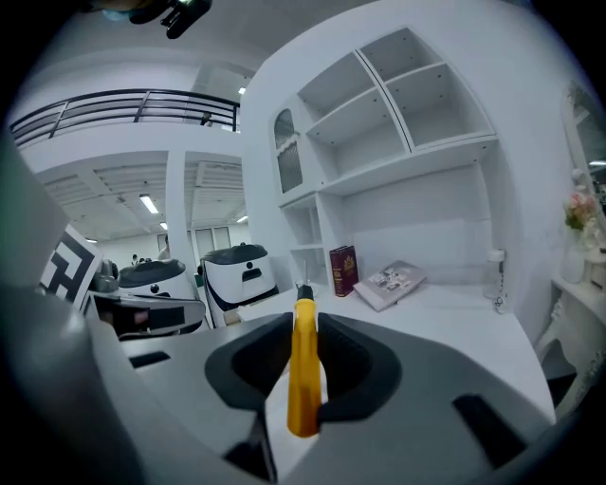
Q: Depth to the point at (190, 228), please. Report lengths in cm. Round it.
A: That's 431 centimetres.
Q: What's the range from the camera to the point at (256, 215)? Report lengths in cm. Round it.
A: Estimated at 167 centimetres.
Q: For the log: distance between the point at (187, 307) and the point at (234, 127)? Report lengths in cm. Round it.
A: Best guess: 287 centimetres.
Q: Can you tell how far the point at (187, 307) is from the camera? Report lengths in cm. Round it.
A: Close to 14 centimetres.
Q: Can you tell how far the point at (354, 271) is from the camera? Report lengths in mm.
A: About 697 millimetres from the camera.
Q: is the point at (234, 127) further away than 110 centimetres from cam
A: Yes.
